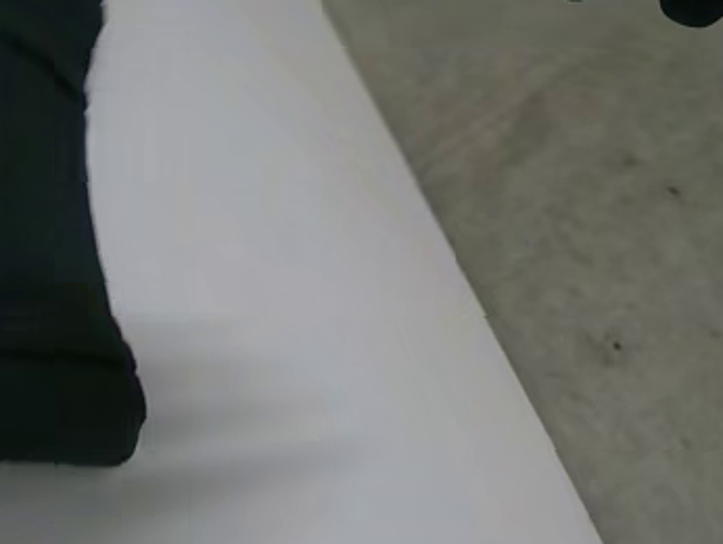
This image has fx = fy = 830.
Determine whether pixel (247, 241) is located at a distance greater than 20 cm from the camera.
Yes
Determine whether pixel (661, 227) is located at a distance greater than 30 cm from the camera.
Yes
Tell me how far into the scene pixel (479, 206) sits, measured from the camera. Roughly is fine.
68 cm
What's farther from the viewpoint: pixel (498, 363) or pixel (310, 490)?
Pixel (498, 363)
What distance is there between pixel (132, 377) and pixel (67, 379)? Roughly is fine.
4 cm
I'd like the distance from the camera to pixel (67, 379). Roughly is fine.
26 cm
